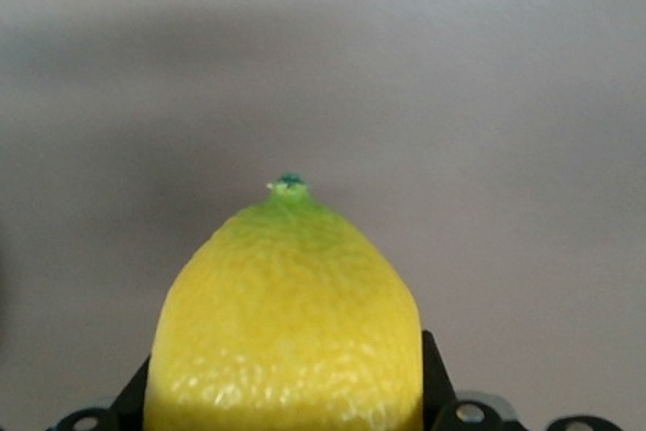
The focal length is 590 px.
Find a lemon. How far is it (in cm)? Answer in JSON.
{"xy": [282, 396], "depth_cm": 9.6}
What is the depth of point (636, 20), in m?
0.298
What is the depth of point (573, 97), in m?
0.307
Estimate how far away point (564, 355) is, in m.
0.343
